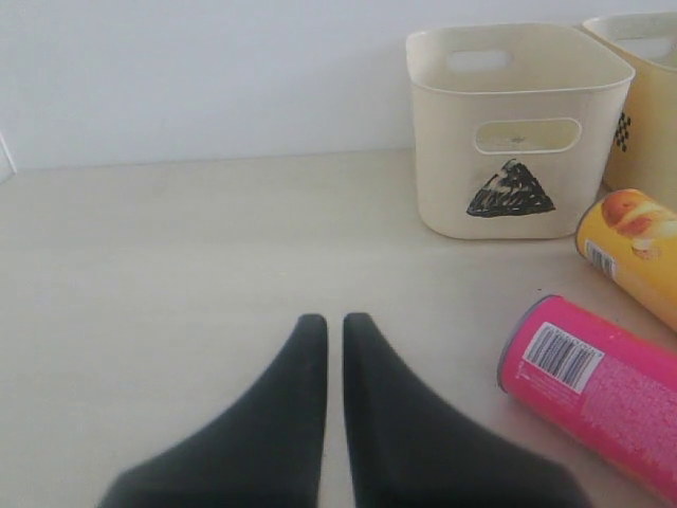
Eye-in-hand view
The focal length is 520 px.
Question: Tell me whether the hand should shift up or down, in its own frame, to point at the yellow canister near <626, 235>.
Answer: down

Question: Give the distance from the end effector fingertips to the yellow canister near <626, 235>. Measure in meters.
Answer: roughly 0.334 m

